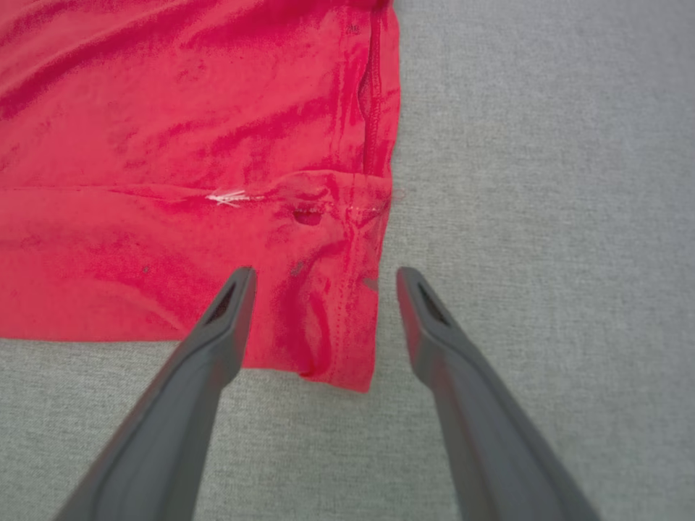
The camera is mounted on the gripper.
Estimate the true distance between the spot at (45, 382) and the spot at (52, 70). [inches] 6.8 in
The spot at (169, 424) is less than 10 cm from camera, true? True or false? true
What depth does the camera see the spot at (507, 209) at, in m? 0.188 m
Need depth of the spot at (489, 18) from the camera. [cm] 23.4 cm
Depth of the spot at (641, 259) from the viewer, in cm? 18.7 cm
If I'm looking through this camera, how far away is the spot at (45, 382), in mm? 151 mm
